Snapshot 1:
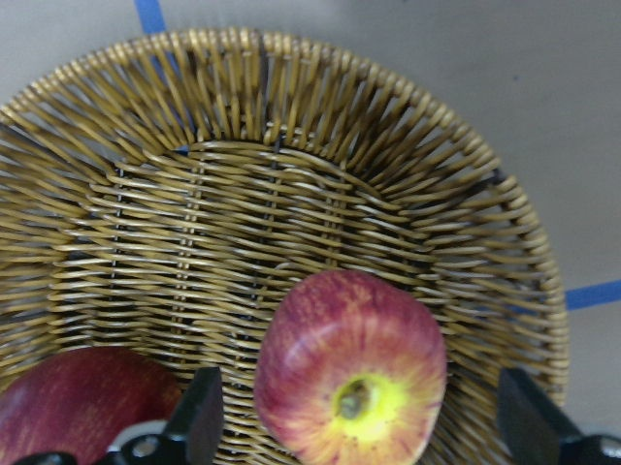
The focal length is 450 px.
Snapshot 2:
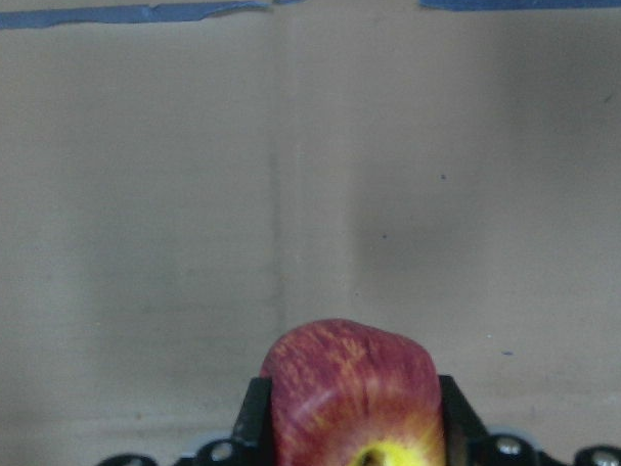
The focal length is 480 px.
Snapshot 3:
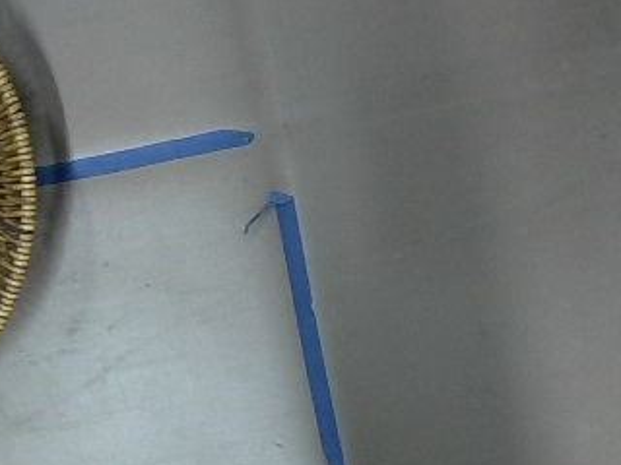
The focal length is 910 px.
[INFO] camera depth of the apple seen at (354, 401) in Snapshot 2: 5.2 inches
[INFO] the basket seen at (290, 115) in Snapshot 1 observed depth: 7.2 inches
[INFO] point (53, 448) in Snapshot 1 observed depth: 6.1 inches
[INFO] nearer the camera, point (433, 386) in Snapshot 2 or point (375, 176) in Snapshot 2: Point (433, 386) in Snapshot 2
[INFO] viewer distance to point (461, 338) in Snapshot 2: 11.1 inches
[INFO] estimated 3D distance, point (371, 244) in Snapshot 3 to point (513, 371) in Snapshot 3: 3.8 inches
